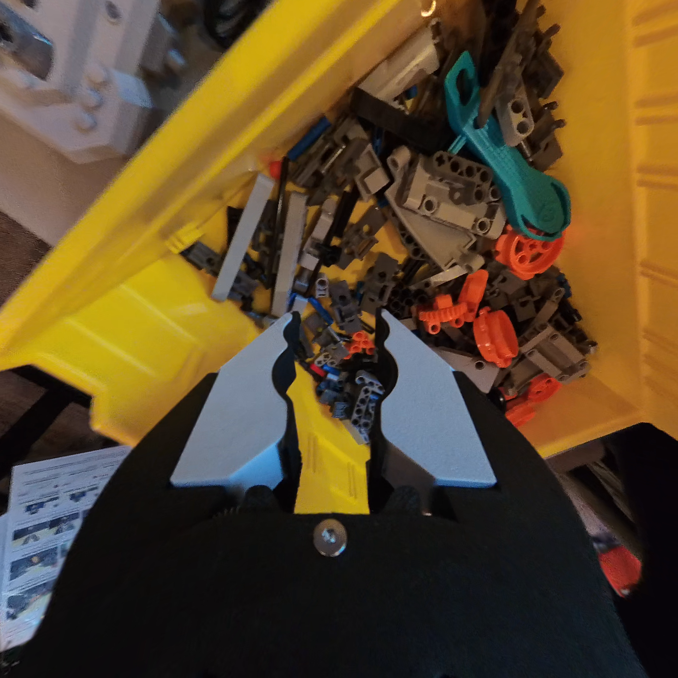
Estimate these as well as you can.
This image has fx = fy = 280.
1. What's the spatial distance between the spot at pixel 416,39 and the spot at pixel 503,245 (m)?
0.102 metres
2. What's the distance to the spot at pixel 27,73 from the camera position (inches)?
3.6 inches
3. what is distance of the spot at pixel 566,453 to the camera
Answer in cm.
50.6 centimetres
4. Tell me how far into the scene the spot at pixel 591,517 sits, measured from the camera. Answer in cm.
218.6 centimetres
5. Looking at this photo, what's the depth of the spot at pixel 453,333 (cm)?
19.4 centimetres
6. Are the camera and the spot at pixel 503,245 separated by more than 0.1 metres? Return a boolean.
true
